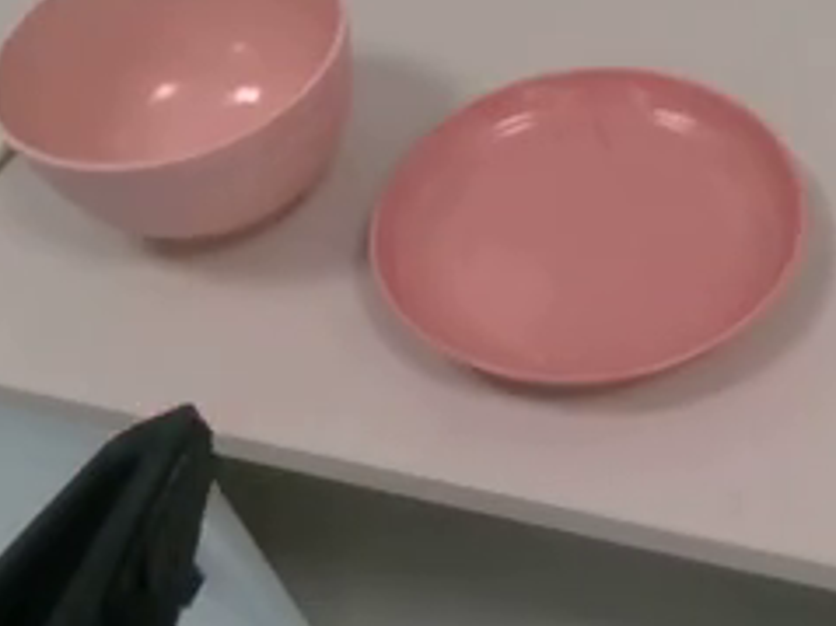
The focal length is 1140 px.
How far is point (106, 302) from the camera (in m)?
0.472
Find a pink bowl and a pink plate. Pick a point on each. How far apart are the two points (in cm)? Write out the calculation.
Pink bowl: at (166, 82), depth: about 50.8 cm
Pink plate: at (585, 222), depth: about 47.1 cm
Offset in the image plane: about 20.0 cm
Depth offset = 50.8 - 47.1 = 3.7 cm
Straight-line distance = sqrt(offset in the image plane^2 + depth offset^2) = sqrt(20.0^2 + 3.7^2) = 20.3 cm
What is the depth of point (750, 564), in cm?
38.0
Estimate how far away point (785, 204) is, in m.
0.441
